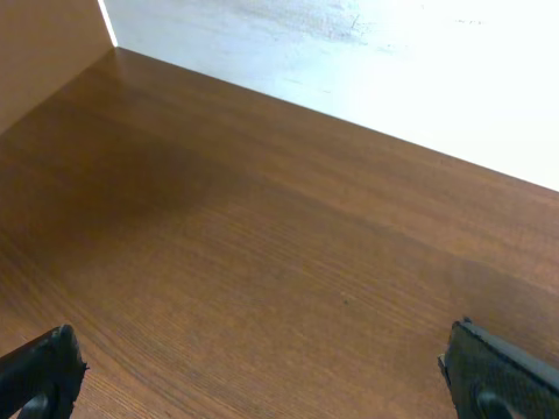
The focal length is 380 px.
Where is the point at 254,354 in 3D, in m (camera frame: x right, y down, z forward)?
(-0.024, 0.139, 0.361)

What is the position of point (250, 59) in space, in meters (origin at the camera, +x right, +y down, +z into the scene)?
(-0.042, -0.220, 0.555)

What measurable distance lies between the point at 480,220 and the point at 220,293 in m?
0.316

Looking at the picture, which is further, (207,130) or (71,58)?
(71,58)

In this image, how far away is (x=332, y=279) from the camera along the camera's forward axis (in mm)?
408

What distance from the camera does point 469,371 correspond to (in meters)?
0.086

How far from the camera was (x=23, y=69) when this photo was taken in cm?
52.8

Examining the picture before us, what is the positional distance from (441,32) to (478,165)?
0.613 feet

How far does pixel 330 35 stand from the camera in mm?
470

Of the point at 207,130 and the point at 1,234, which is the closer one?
the point at 1,234

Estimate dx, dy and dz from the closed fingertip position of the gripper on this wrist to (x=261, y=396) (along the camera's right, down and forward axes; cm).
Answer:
(-1.2, 13.5, 24.4)

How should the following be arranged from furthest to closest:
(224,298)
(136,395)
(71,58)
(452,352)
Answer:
(71,58) > (224,298) > (136,395) > (452,352)

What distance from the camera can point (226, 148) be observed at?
519 millimetres

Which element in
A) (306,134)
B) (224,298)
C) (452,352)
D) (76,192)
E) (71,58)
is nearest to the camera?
(452,352)

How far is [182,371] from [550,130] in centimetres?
47.1

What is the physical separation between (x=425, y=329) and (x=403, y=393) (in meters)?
0.067

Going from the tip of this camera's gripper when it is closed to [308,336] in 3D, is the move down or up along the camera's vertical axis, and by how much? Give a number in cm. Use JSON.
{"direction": "down", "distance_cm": 9.1}

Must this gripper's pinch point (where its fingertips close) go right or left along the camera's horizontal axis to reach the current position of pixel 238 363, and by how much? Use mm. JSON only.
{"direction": "left", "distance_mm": 35}

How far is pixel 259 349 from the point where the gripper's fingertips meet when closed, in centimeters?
28.7

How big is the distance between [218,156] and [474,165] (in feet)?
1.119

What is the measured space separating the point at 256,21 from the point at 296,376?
438 mm

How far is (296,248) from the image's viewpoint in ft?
1.409

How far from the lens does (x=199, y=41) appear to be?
0.573 m

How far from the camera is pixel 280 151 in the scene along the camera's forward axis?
1.698 ft

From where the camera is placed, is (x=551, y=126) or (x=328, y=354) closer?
(x=328, y=354)

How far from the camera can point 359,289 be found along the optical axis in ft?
1.319

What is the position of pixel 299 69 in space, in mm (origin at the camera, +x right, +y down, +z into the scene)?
(28, -196, 528)
